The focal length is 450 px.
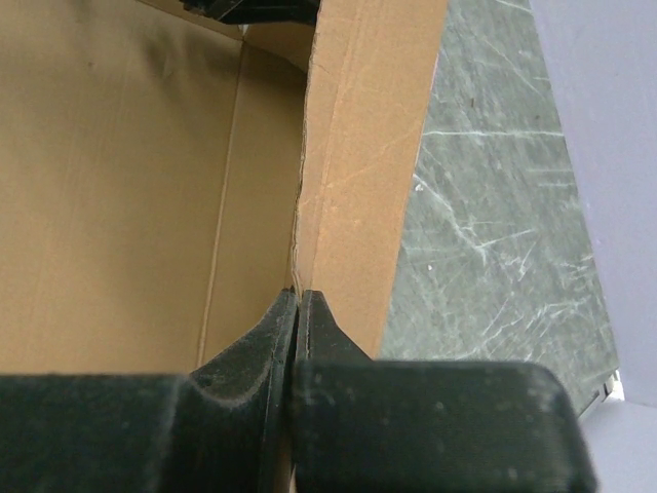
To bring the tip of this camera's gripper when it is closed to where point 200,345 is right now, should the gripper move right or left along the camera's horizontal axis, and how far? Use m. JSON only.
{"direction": "left", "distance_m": 0.082}

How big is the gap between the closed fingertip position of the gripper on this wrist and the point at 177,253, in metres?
0.186

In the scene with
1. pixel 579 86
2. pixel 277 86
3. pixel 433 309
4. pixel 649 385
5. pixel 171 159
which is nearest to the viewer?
pixel 171 159

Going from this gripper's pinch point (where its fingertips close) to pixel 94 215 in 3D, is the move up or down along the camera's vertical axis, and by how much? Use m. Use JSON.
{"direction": "up", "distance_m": 0.038}

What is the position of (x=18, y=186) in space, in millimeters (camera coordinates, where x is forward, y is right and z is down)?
(260, -185, -36)

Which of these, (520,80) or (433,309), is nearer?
(433,309)

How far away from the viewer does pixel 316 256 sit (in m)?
0.154

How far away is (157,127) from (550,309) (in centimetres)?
47.1

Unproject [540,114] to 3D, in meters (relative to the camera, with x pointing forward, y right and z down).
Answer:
(0.528, 0.251, -0.156)

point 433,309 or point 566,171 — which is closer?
point 433,309

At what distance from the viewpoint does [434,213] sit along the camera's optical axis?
1.429 ft

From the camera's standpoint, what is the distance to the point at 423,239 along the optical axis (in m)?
0.427

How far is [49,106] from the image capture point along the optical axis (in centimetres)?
26.9

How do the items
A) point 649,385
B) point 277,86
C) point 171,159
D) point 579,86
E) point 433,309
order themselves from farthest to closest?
point 649,385
point 579,86
point 433,309
point 277,86
point 171,159

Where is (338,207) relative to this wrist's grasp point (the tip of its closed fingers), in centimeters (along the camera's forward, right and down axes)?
(1.0, 1.2, -3.2)

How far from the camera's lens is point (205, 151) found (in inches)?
12.56

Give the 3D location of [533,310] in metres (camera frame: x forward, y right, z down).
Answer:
(0.512, 0.234, 0.073)

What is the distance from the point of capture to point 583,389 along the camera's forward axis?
0.563 m

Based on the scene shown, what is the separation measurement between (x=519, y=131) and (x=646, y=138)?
134 millimetres

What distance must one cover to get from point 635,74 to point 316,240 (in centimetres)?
49.8

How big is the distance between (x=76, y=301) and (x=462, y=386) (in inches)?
11.61

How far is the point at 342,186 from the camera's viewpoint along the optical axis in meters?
0.160

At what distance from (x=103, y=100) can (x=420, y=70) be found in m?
0.216

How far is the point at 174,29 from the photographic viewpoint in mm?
309

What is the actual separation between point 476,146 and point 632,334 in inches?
13.70

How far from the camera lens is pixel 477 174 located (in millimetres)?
469

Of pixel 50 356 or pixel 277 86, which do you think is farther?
pixel 277 86
